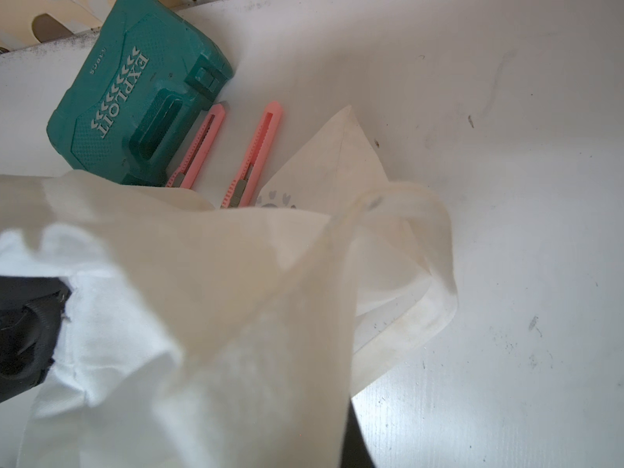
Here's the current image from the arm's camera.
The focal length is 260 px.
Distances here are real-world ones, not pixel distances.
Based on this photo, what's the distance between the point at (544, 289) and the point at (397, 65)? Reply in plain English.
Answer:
Straight-line distance, the point at (544, 289) to the point at (397, 65): 27.2 cm.
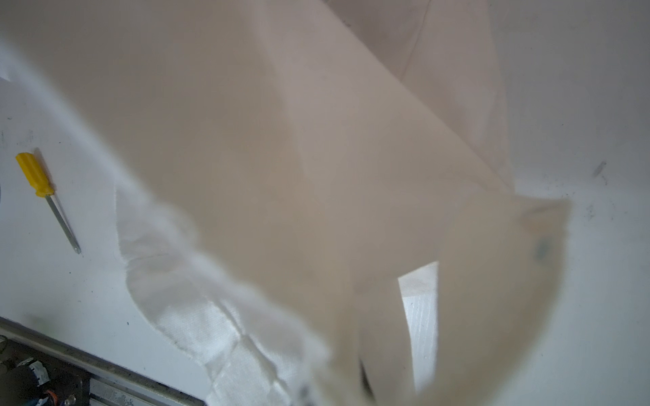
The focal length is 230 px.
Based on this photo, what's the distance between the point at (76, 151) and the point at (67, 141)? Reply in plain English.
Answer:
Straight-line distance, the point at (76, 151) to the point at (67, 141): 2.0 cm.
